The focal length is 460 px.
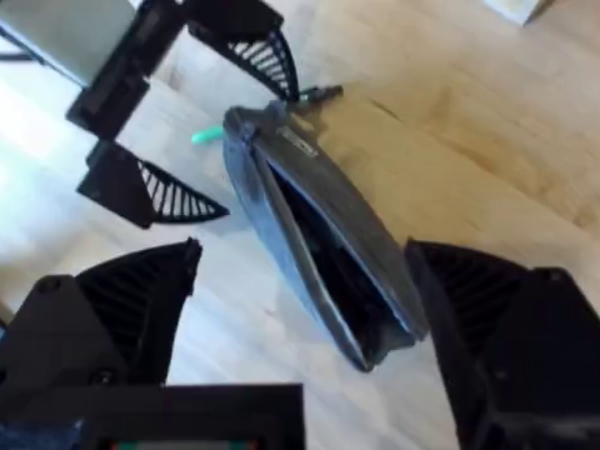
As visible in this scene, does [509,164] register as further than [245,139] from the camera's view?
Yes

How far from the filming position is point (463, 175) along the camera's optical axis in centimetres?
39.5

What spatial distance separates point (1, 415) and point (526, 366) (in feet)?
0.397

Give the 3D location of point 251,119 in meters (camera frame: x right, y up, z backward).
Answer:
(-0.037, 0.080, -0.346)

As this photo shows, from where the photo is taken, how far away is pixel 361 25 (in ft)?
1.393

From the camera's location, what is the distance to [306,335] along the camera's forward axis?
406mm

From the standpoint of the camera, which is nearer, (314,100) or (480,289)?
(480,289)

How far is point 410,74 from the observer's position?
412 mm

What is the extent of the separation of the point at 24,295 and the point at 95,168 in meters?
0.248

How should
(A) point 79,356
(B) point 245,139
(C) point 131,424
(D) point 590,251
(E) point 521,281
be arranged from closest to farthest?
1. (C) point 131,424
2. (A) point 79,356
3. (E) point 521,281
4. (B) point 245,139
5. (D) point 590,251

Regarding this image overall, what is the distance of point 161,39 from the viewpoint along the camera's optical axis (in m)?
0.285

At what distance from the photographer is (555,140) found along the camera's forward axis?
38.5 cm

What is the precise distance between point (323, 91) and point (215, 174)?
12.7cm

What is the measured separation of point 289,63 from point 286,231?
0.124 m

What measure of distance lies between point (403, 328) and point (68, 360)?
10.40 inches

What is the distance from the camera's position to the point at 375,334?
1.153 ft

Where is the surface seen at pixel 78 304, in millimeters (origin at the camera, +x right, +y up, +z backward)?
(-65, -23, -134)

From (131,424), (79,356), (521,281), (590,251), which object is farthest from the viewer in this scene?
(590,251)

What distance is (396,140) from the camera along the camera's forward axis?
40.7cm

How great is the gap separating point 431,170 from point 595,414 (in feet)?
1.041

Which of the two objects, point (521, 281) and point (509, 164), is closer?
point (521, 281)

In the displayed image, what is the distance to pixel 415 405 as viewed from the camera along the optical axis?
386 mm

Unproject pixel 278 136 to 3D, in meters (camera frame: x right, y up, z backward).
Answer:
(-0.017, 0.067, -0.347)
